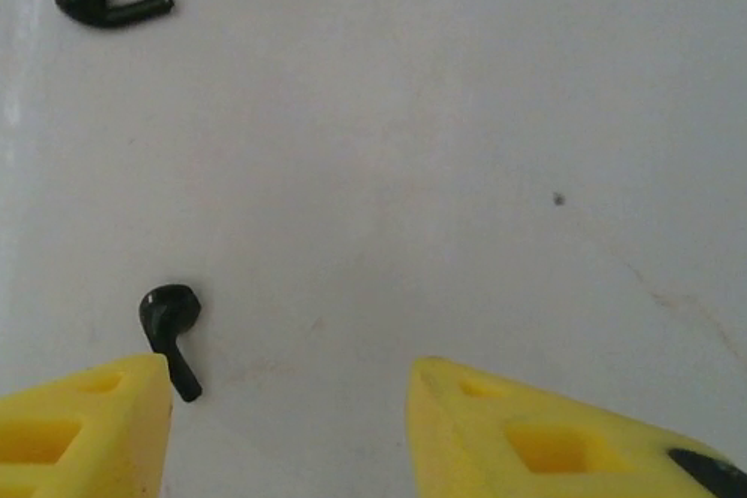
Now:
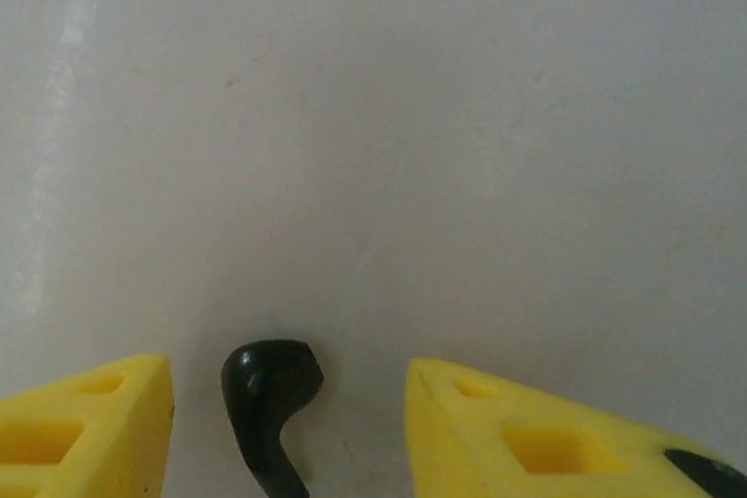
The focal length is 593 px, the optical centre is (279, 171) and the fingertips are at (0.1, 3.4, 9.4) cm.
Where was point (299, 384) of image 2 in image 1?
[185, 311]
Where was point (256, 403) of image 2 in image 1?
[163, 328]
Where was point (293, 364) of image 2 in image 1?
[180, 299]
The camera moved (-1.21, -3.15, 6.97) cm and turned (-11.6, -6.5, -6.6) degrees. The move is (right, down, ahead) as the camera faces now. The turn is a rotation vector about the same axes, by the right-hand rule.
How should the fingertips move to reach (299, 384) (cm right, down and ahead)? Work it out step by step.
Match in image 1: (185, 311)
Lens distortion: small
With the camera's turn undone = (185, 311) rotated by (11.6, 6.5, 6.6) degrees = (247, 180)
Parallax in y = 180 - 384 = -204 px
Pixels from centre = 180 - 171 = 9 px
Depth = (focal length * move down - pixels from centre * move ahead) / parallax = (593 * (-3.15) - 9 * 6.97) / (-204) = (-1867.95 - 62.73) / (-204) = -1930.68 / (-204) = 9.5 cm
Right of the camera = (x - centre x) * depth / focal length = (299 - 279) * 9.5 / 593 = 0.3 cm
Down from the camera = (y - centre y) * depth / focal length = (384 - 171) * 9.5 / 593 = 3.4 cm
Offset = (right, down, depth) - fingertips = (0.3, 3.4, 9.5) - (0.1, 3.4, 9.4) = (0.2, 0.0, 0.1) cm
Between the fingers? yes
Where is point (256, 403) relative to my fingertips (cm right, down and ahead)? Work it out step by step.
Match in image 1: (163, 328)
Lens distortion: small
With the camera's turn undone = (163, 328) rotated by (11.6, 6.5, 6.6) degrees = (224, 193)
Parallax in y = 193 - 403 = -210 px
Pixels from centre = 193 - 171 = 22 px
Depth = (focal length * move down - pixels from centre * move ahead) / parallax = (593 * (-3.15) - 22 * 6.97) / (-210) = (-1867.95 - 153.34) / (-210) = -2021.29 / (-210) = 9.6 cm
Right of the camera = (x - centre x) * depth / focal length = (256 - 279) * 9.6 / 593 = -0.4 cm
Down from the camera = (y - centre y) * depth / focal length = (403 - 171) * 9.6 / 593 = 3.8 cm
Offset = (right, down, depth) - fingertips = (-0.4, 3.8, 9.6) - (0.1, 3.4, 9.4) = (-0.5, 0.4, 0.2) cm
Between the fingers? yes
